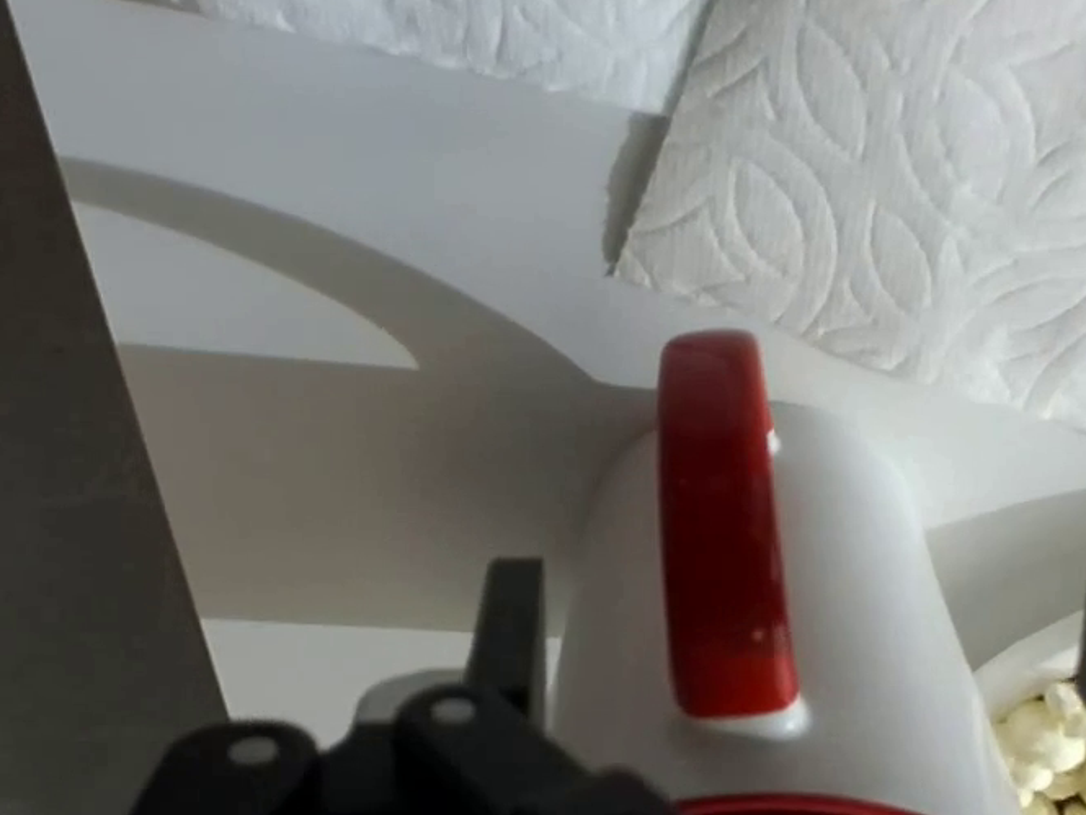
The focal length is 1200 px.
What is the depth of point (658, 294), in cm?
23.3
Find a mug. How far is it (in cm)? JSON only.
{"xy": [761, 668], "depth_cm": 15.6}
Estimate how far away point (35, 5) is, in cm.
20.9
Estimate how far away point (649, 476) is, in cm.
23.5
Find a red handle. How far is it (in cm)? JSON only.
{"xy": [725, 590], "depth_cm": 15.5}
